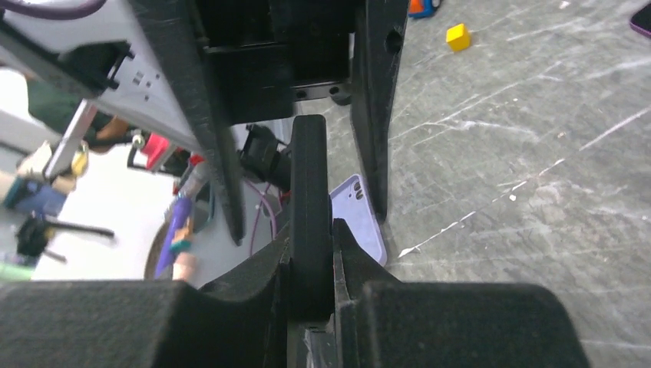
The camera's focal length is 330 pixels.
how much behind the surface at 356,259 is the lavender slab at 359,218
I need it in cm. Leave out the unit. 39.1
Quick check: how far is the yellow block at 457,36 from the edge-on case at 309,176? I need it in cm. Leave out the unit. 45.9
ok so the edge-on case at 309,176 and the yellow block at 457,36, which one is further away from the camera in this shot yellow block
Looking at this photo, is the surface at 158,192 farther from the camera than the surface at 358,100? Yes
I'm trying to figure out if the surface at 455,62 or the surface at 152,225 is closer to the camera. Which? surface at 455,62
I'd like the distance from the camera to the surface at 63,179. I need it in cm. Leave out the unit. 243.0
Measure the straight-line distance from the lavender slab at 359,218 to the surface at 152,225. I need it in cm. Leave out the unit. 255.3
I want to know how far the surface at 79,263 is from the camera. I need it in cm. Leave out the unit. 221.9
